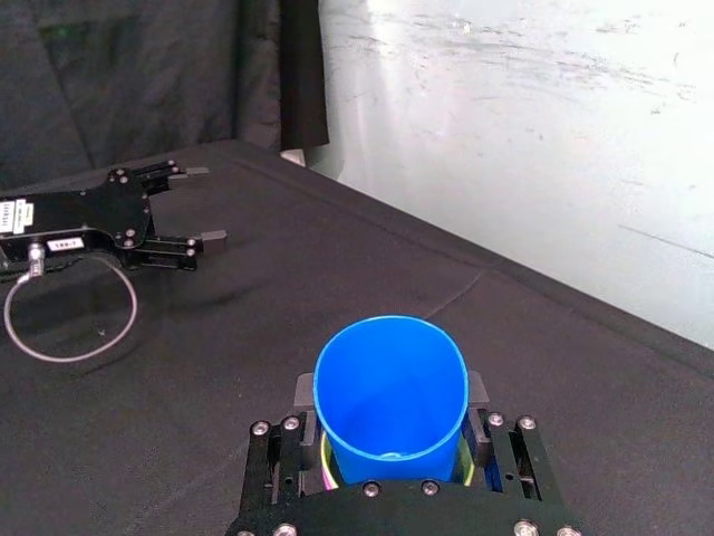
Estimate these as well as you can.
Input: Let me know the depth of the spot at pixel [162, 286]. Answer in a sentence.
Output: The spot at pixel [162, 286] sits about 43.4cm away.
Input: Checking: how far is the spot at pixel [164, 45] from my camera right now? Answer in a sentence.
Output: The camera is 67.3cm from the spot at pixel [164, 45].
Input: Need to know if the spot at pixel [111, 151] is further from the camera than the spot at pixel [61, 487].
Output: yes
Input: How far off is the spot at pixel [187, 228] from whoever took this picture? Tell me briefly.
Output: About 53.3cm from the camera.
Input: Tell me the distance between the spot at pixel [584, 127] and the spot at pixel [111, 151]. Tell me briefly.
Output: About 71.6cm.
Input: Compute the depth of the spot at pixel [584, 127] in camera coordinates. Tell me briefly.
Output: About 61.1cm from the camera.
